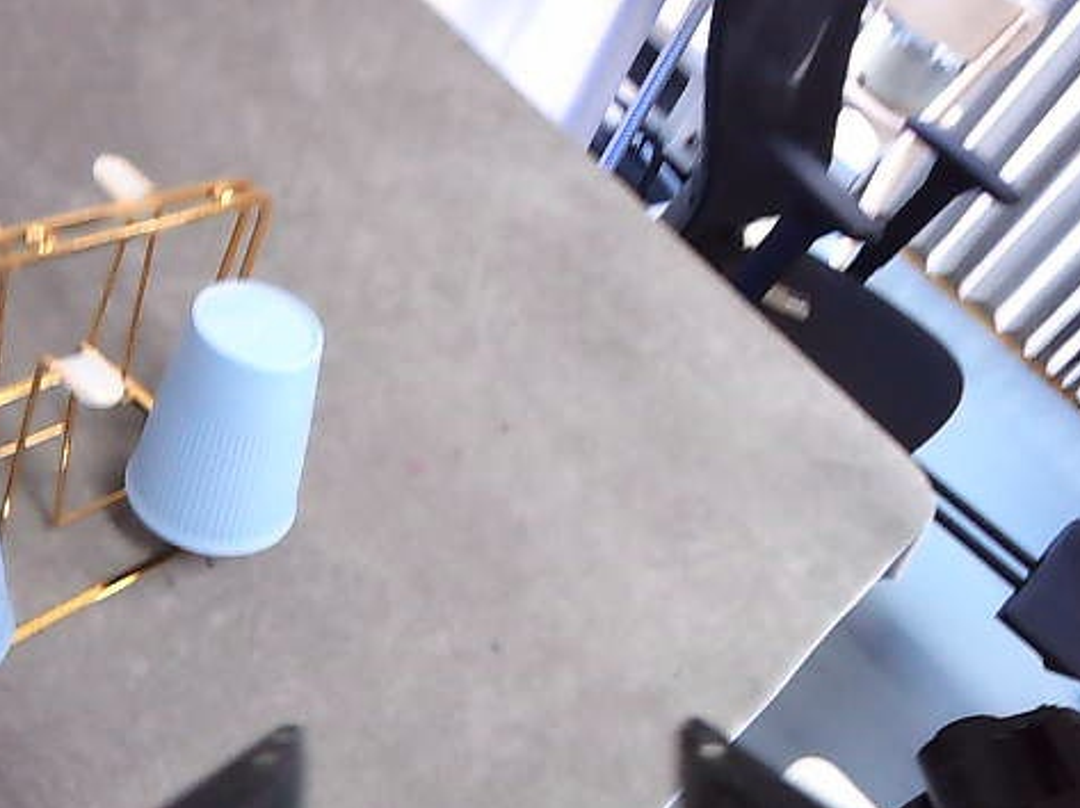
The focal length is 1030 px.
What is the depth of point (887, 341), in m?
1.876
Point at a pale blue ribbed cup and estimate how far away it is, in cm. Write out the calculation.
Location: (215, 464)
Endpoints: (201, 554), (245, 281)
Span in the image = √((245 - 201)² + (554 - 281)²) = 277 px
Actual span ≈ 13.4 cm
Distance = focal length · actual span / span in the image = 1030 · 13.4 / 277 = 49.8 cm
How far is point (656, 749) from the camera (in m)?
0.598
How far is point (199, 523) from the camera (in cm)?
50.0
